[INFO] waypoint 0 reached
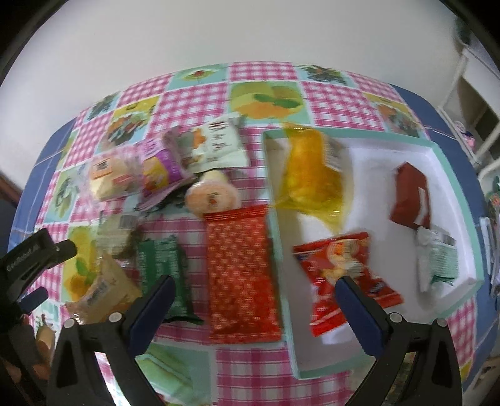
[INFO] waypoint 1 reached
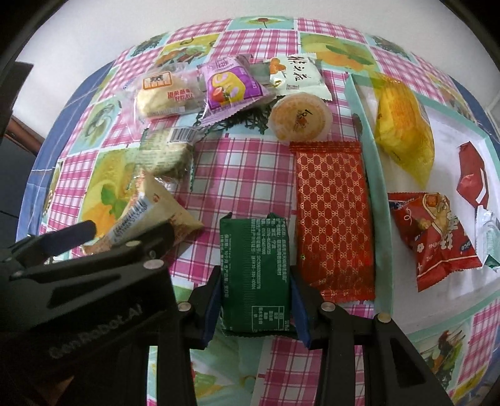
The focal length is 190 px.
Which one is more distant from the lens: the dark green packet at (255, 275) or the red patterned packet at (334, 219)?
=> red patterned packet
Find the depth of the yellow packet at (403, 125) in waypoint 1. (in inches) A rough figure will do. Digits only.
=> 4
